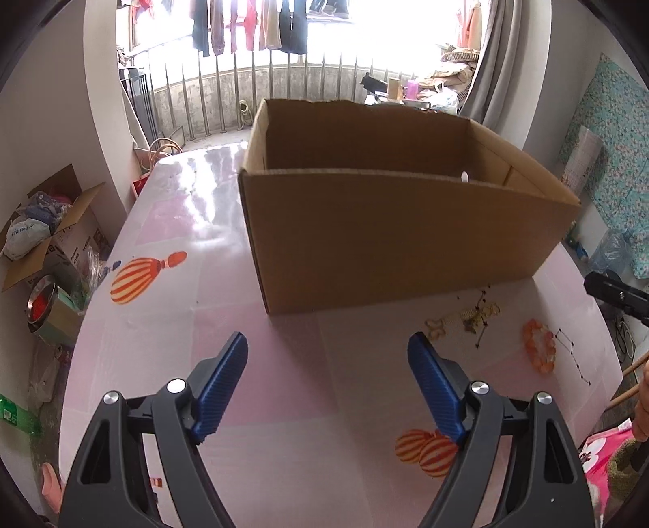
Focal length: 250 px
Can you see whether pixel [435, 310] or pixel [190, 111] is farther from the camera? pixel [190, 111]
Please report the distance between the lens and pixel [354, 243]. (Unit: cm) Just the number. 12.6
From where this photo was taken, how far away is pixel [382, 244] in cm? Just the number. 13.0
pixel [341, 299] or pixel [334, 58] nearer to camera pixel [341, 299]
